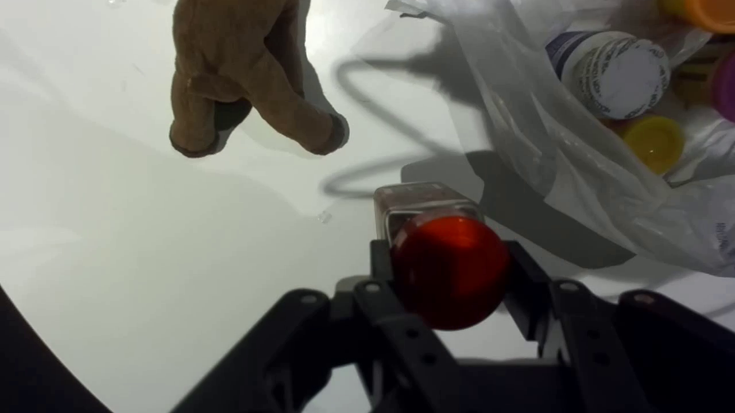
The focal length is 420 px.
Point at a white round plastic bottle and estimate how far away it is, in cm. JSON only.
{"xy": [609, 74], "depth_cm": 21.3}
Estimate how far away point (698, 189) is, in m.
0.249
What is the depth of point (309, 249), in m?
0.351
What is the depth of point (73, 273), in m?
0.368
